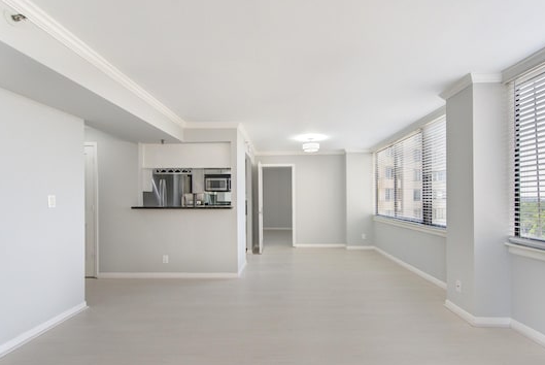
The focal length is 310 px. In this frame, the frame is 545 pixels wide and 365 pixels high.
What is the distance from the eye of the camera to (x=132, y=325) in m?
3.06

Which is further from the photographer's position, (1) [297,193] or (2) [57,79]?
(1) [297,193]

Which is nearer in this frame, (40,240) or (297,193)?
(40,240)

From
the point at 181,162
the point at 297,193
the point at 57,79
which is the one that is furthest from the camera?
the point at 297,193

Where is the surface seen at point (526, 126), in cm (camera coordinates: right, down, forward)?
(233, -51, 280)

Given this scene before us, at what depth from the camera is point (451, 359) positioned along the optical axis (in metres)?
2.32

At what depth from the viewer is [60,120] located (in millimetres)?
3267

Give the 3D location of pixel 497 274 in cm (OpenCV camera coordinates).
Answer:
(217, 89, 291)

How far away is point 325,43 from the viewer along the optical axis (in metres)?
2.39

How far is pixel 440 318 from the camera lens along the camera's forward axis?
10.3 ft

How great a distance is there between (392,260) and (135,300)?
4.73 metres

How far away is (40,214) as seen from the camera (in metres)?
2.98

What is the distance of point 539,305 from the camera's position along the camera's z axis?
8.43 feet

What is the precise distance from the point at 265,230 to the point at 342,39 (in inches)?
405

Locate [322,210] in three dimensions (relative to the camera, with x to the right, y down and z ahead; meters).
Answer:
(1.31, 0.74, 7.93)

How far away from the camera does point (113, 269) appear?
4.96 metres

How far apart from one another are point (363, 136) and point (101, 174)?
4699 millimetres

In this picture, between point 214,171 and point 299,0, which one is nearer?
point 299,0

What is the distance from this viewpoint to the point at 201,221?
197 inches

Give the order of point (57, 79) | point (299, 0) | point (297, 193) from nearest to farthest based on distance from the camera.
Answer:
point (299, 0), point (57, 79), point (297, 193)

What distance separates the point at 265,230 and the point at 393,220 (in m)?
6.68

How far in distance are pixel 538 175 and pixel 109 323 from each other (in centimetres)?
428

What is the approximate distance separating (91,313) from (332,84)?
361 centimetres
